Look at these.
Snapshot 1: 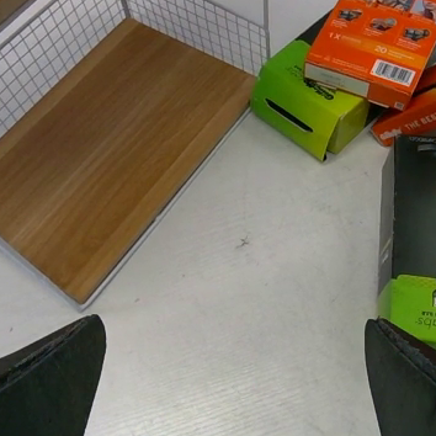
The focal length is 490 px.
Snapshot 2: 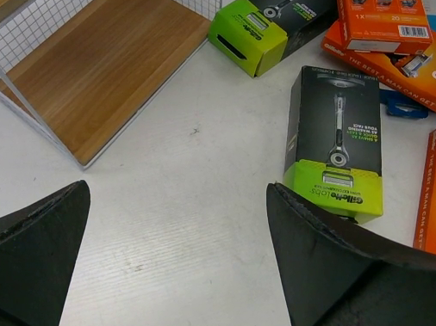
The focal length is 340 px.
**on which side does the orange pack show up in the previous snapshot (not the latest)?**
right

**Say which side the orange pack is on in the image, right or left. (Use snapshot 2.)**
right

